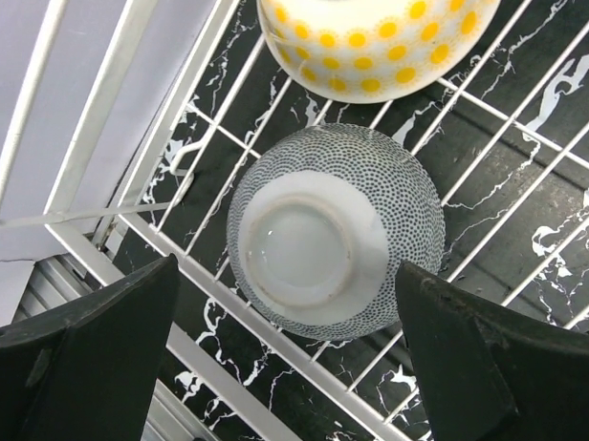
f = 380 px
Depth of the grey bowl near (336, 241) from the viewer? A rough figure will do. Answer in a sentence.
As far as I can tell, the grey bowl near (336, 241) is 0.15 meters from the camera.
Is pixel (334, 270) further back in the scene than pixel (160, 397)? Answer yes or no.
no
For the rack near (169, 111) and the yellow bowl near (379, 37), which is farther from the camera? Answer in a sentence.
Of the two, the rack near (169, 111) and the yellow bowl near (379, 37), the farther is the rack.
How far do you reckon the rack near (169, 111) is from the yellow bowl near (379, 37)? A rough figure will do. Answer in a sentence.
The actual distance between the rack near (169, 111) and the yellow bowl near (379, 37) is close to 0.14 meters.
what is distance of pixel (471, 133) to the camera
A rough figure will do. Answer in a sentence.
The camera depth at pixel (471, 133) is 0.22 meters.
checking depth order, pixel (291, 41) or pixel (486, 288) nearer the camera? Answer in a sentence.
From the camera's viewpoint, the closer of pixel (291, 41) and pixel (486, 288) is pixel (291, 41).
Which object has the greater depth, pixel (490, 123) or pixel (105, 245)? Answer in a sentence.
In terms of distance to the camera, between pixel (490, 123) and pixel (105, 245) the larger belongs to pixel (105, 245).
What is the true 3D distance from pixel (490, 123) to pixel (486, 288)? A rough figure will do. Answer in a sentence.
distance from pixel (490, 123) to pixel (486, 288) is roughly 0.10 meters
